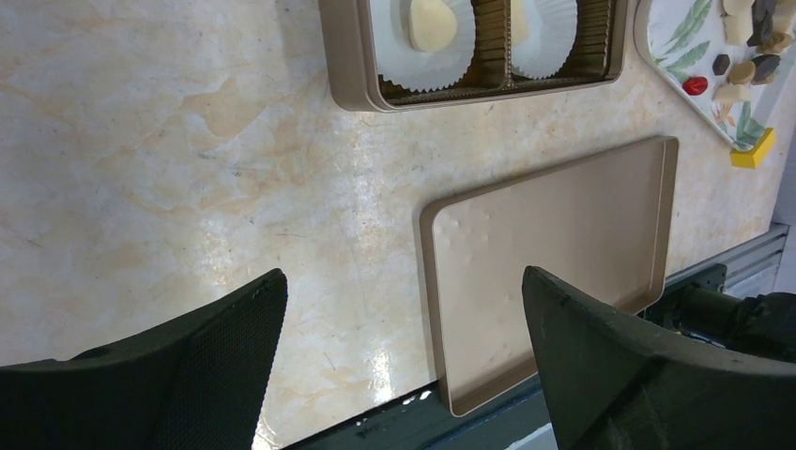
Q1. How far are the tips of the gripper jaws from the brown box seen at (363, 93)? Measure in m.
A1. 0.112

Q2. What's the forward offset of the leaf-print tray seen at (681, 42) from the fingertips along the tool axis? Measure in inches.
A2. 12.5

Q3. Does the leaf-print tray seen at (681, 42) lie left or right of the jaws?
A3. right

